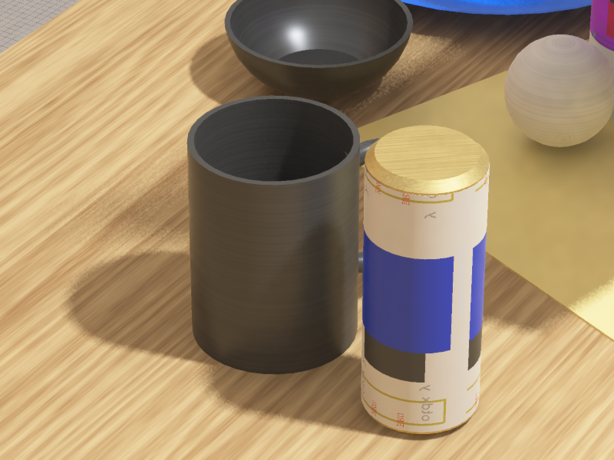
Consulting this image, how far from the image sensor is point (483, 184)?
3.701 feet

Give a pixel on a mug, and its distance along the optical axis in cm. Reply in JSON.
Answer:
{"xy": [275, 233], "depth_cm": 118.5}

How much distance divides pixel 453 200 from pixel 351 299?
0.129 m

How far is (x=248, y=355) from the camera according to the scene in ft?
4.014

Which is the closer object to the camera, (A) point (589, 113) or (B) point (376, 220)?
(B) point (376, 220)

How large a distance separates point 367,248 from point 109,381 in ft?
0.492

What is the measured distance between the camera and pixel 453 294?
1.145 metres

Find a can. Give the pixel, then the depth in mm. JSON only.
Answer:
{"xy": [423, 278], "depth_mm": 1137}

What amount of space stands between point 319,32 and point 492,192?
6.89 inches

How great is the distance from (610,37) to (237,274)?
29.7cm

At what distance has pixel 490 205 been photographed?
134.6 cm

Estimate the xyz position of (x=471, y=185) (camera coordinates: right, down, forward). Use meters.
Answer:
(0.069, -0.019, 1.120)

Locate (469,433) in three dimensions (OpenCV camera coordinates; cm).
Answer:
(7.2, 9.1, 119.0)

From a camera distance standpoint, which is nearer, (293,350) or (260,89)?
(293,350)

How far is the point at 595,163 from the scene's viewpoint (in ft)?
4.527

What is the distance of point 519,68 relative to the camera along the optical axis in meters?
1.370

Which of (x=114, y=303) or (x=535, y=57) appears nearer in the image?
(x=114, y=303)

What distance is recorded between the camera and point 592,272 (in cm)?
129.5

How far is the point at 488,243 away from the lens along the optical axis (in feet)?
4.321
